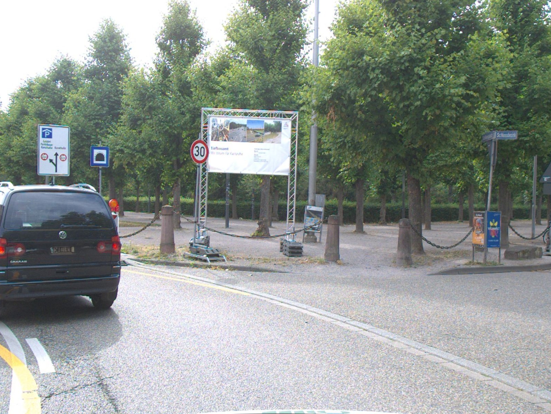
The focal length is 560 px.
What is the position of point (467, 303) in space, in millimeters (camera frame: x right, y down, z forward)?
(3042, 1448, 8804)

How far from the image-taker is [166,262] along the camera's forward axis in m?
13.5

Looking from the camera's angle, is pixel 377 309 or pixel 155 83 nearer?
pixel 377 309

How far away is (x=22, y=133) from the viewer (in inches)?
1598

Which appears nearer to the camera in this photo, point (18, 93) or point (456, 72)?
point (456, 72)

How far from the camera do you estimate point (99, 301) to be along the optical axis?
7797 mm

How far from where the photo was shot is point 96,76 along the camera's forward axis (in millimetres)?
31749

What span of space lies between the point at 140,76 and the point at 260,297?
1838 centimetres

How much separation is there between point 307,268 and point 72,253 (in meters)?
7.07

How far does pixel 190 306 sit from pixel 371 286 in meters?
3.73

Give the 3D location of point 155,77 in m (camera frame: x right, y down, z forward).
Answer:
(-5.37, -5.54, 24.92)

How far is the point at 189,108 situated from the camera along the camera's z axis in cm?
2494

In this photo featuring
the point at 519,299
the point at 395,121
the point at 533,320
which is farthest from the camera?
the point at 395,121

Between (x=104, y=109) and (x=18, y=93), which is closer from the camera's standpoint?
(x=104, y=109)

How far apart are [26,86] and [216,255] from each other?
110ft

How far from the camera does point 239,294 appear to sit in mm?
9433

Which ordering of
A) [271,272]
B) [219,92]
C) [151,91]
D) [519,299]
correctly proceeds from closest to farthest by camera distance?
1. [519,299]
2. [271,272]
3. [219,92]
4. [151,91]

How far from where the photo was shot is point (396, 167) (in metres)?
16.8

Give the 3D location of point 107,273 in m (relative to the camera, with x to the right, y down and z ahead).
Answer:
(-2.12, 0.80, 7.05)

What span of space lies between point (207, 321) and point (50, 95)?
33033mm

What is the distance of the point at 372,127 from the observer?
15.7m

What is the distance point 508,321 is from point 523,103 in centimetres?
1609

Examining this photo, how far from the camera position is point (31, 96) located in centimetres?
4131
